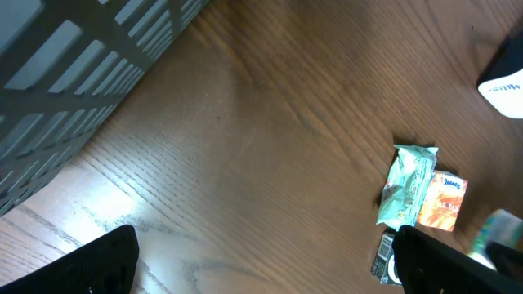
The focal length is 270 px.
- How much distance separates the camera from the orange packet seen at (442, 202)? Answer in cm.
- That's 34.9 cm.
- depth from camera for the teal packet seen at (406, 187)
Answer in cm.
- Roughly 33.2 cm.
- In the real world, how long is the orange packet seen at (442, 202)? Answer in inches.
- Best guess, 3.0 in.
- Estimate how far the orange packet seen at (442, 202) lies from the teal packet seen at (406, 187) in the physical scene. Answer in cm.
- ~6.5 cm
